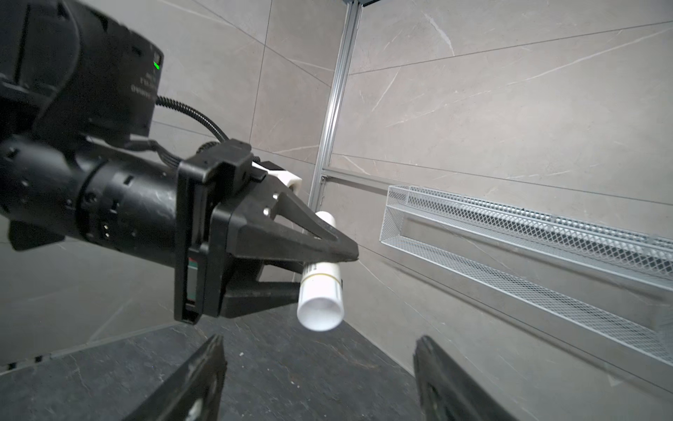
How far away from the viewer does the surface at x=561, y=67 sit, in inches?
17.7 inches, roughly.
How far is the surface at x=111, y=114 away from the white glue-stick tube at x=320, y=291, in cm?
Approximately 14.9 centimetres.
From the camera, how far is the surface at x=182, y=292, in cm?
It's roughly 13.4 centimetres from the lens.
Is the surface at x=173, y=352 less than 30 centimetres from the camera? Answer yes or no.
No
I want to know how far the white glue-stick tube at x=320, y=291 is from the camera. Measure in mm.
Approximately 122 millimetres.
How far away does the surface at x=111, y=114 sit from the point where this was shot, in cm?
Somewhere near 13.4 centimetres.
